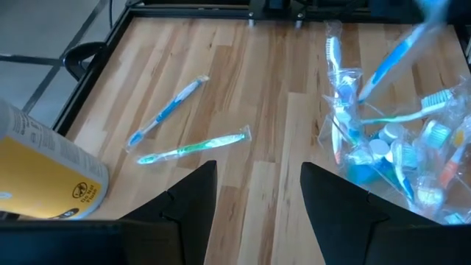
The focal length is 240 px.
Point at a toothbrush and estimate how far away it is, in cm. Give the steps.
Position in the image: (136, 137)
Opposite edges: (126, 146), (205, 75)
Apparent span = sqrt((205 - 126)^2 + (146 - 75)^2) = 106 px
True span ≈ 20.3 cm
Distance = focal length * true span / apparent span = 240 * 20.3 / 106 = 46.0 cm
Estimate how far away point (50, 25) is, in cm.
208.3
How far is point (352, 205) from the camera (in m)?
0.07
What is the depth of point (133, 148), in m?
0.42
